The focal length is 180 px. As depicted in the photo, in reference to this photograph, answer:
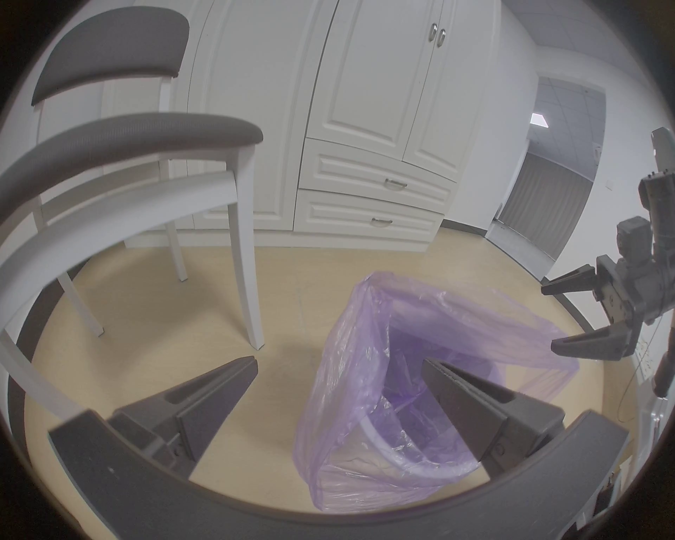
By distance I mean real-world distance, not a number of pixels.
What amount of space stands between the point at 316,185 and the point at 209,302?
53.7 centimetres

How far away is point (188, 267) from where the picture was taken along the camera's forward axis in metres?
0.55

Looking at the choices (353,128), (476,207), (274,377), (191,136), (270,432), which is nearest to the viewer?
(191,136)

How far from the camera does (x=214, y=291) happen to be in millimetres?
501

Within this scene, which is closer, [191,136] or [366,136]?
[191,136]

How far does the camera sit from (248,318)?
1.080 feet

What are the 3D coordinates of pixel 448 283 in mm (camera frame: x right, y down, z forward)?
(538, 61, 791)

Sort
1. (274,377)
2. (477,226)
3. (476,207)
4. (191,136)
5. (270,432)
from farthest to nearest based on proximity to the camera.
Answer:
(477,226) → (476,207) → (274,377) → (270,432) → (191,136)

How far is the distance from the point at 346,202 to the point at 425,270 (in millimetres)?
528

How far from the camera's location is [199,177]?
0.14 m

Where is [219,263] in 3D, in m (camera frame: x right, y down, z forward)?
(-0.437, -0.029, 0.609)

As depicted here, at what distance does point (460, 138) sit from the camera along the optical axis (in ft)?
2.07

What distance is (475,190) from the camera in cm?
149.3

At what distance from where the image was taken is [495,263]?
131.5cm

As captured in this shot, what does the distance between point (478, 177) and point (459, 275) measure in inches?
50.50

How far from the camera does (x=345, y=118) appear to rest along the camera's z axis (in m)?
0.51

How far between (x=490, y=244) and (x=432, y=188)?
1.77m

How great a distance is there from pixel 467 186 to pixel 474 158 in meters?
0.29

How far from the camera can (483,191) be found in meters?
1.53

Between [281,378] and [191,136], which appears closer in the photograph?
[191,136]

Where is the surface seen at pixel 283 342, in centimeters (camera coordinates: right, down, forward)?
(-13.3, 18.0, 43.2)

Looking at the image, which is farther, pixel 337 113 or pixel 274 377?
pixel 337 113

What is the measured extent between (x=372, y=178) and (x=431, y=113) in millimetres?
388
